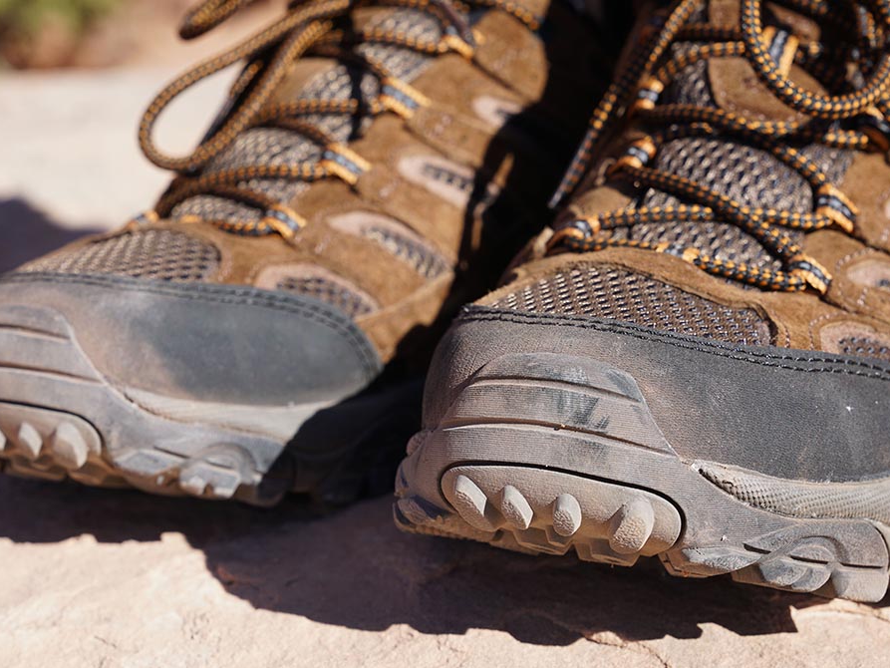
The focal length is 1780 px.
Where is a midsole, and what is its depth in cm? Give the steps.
Position in the image: (231, 414)
Edge pixels: (127, 397), (334, 404)
Span in pixels = √((334 - 127)² + (404 - 397)²) = 207 px
Real span ≈ 5.0 cm
Distance from the camera = focal length × real span / span in pixels = 1780 × 5.0 / 207 = 43.0 cm
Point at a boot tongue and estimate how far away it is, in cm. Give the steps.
Position in the image: (334, 126)
Edge pixels: (174, 216), (428, 13)
Span in pixels = √((428 - 174)² + (216 - 13)²) = 325 px
Real span ≈ 8.8 cm
Distance from the camera = focal length × real span / span in pixels = 1780 × 8.8 / 325 = 48.2 cm
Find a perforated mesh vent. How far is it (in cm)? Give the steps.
Position in the image: (638, 304)
Edge pixels: (497, 299), (767, 328)
Span in pixels = √((767 - 497)² + (328 - 299)²) = 272 px
Real span ≈ 5.9 cm
Distance from the camera = focal length × real span / span in pixels = 1780 × 5.9 / 272 = 38.6 cm
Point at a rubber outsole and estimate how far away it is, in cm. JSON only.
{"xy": [672, 507], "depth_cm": 35.7}
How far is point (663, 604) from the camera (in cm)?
40.2
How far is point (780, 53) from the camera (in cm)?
43.2
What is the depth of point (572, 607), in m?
0.402
